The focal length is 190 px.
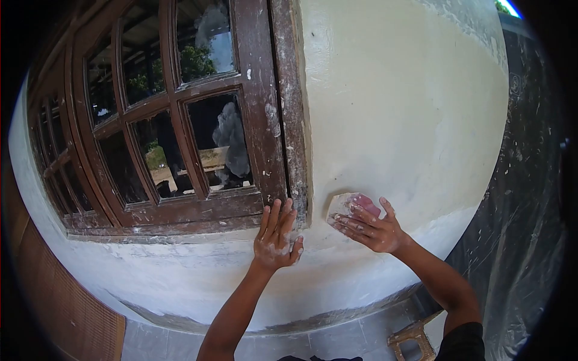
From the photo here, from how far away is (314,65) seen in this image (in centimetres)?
23.2

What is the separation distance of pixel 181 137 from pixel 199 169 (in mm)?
77

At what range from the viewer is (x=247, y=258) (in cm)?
42.8

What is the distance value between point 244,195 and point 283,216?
94 millimetres

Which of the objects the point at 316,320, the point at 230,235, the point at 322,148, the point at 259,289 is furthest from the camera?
the point at 316,320

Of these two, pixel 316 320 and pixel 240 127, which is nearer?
pixel 240 127

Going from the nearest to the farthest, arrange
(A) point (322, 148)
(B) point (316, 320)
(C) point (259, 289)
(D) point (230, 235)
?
(A) point (322, 148)
(C) point (259, 289)
(D) point (230, 235)
(B) point (316, 320)

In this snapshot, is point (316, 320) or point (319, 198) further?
point (316, 320)

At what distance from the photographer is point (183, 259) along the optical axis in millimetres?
414

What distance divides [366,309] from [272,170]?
3.844 ft

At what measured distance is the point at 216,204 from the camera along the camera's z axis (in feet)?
1.232

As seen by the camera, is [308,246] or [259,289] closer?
[259,289]

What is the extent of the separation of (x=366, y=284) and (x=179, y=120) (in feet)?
2.772

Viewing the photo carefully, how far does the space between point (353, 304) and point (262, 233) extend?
0.791 m

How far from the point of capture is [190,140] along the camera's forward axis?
0.998 feet

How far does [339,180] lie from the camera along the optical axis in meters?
0.345

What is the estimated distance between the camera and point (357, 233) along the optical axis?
0.330 m

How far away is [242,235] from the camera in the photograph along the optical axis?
1.339 ft

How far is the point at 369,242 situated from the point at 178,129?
0.415 metres

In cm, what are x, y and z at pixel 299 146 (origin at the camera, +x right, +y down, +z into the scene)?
(1.9, -7.1, 33.2)

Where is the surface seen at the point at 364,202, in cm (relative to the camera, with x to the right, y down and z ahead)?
(13.7, 3.2, 31.6)

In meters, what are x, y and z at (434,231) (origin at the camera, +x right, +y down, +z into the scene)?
(0.553, 0.176, 0.522)

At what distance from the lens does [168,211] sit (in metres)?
0.370
